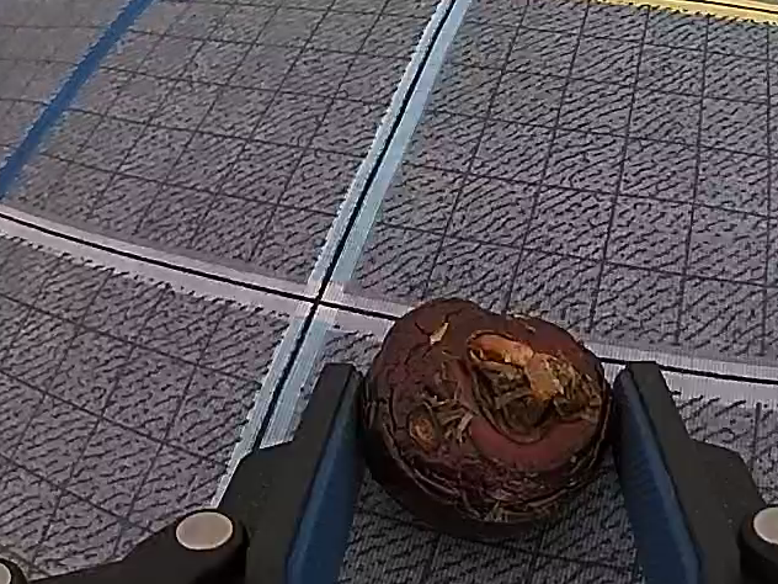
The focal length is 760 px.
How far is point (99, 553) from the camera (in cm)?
11.5
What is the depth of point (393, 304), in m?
0.145
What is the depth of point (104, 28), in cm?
21.6
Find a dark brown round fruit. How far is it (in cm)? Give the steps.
Pixel: (486, 418)
Edges: (365, 393), (604, 454)
Size in the image = √((604 − 365)² + (454 − 393)²) = 247 px
True size ≈ 3.7 cm
Distance = focal length × true size ÷ size in the image = 760 × 3.7 ÷ 247 = 11.4 cm
